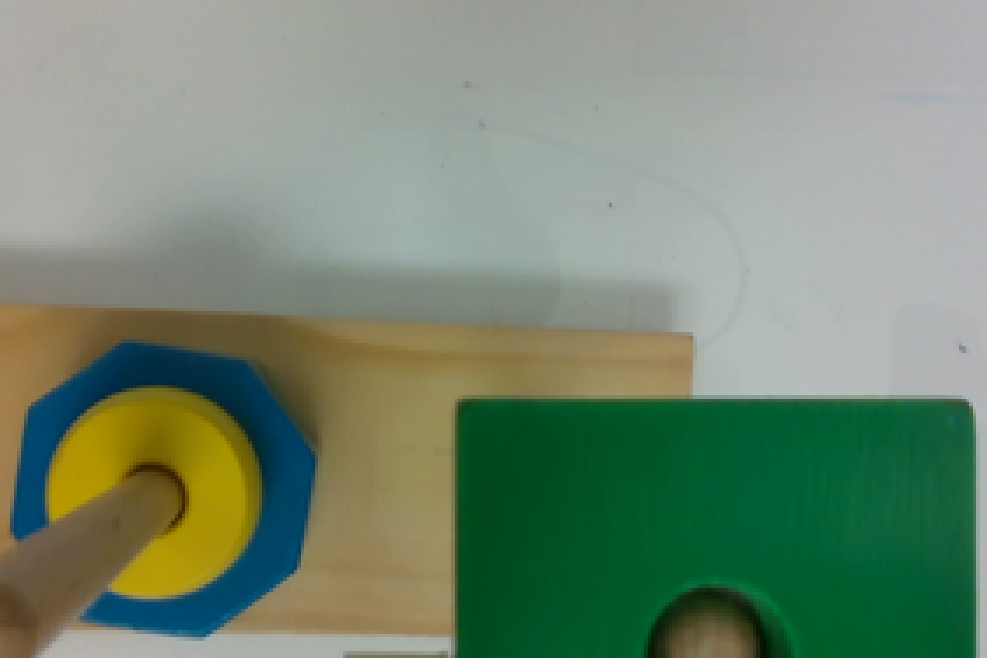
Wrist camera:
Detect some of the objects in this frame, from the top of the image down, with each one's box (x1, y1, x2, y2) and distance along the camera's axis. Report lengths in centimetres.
blue octagonal block: [10, 343, 315, 637]; 25.9 cm
yellow round disc: [46, 388, 262, 598]; 23.9 cm

